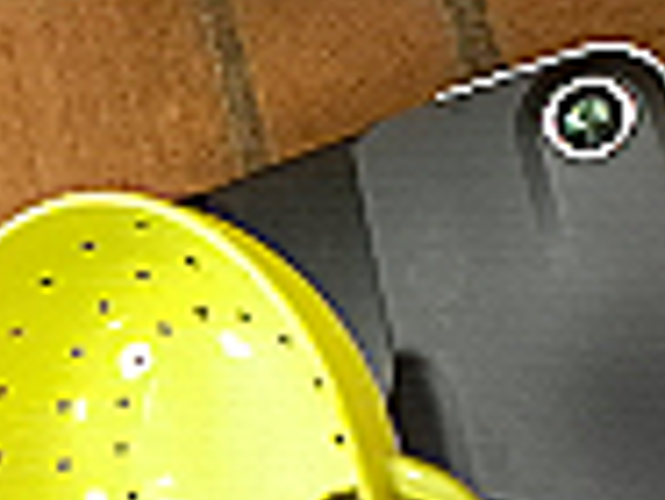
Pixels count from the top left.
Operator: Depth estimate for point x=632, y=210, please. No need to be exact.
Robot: 41 cm
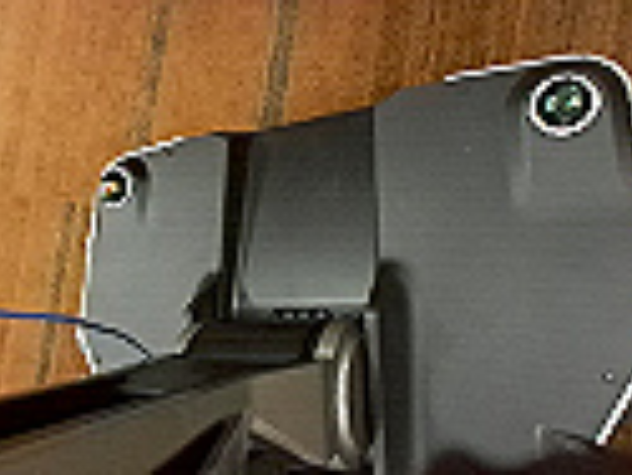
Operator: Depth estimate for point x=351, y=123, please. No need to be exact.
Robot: 53 cm
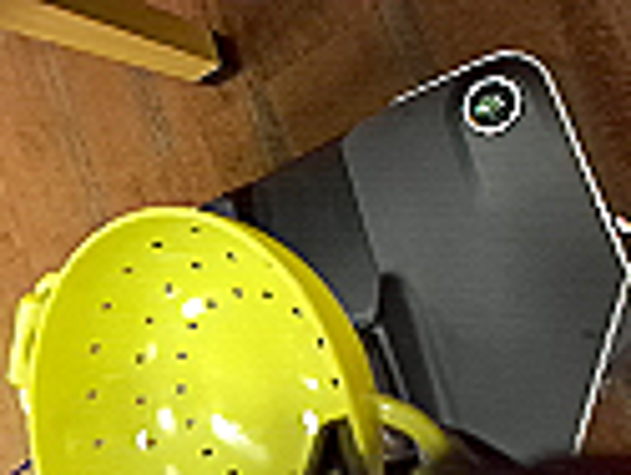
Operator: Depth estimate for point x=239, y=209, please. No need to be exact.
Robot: 65 cm
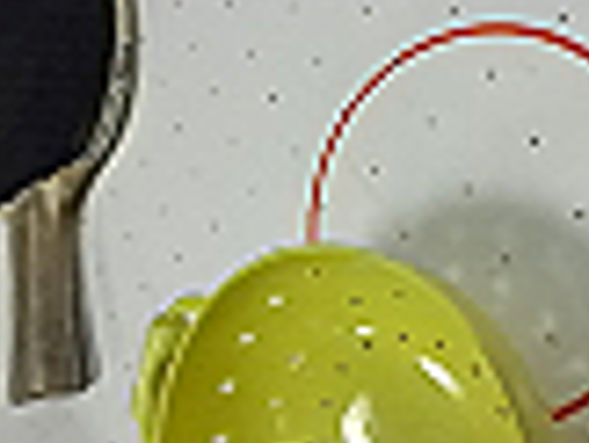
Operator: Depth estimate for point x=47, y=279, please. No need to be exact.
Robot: 32 cm
